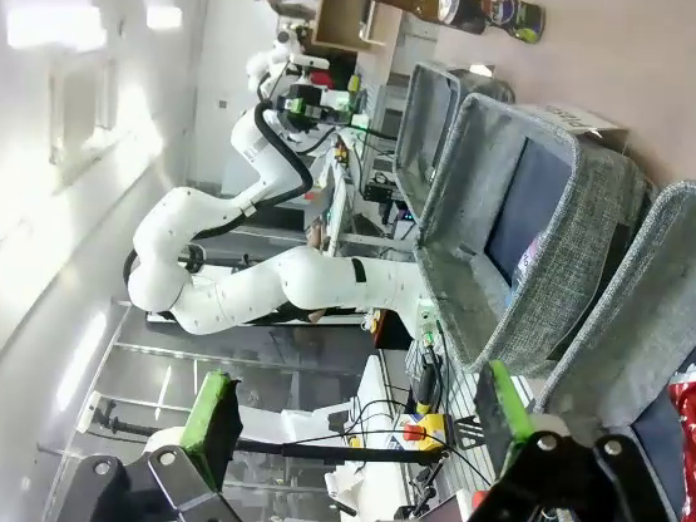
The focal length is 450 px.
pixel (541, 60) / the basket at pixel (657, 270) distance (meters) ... 0.363
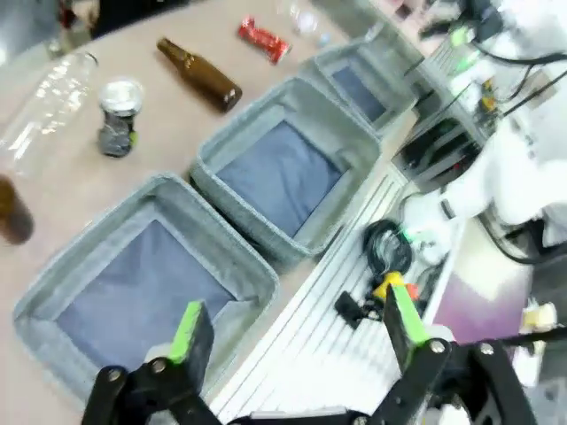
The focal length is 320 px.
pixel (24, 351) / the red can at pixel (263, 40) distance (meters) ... 0.719
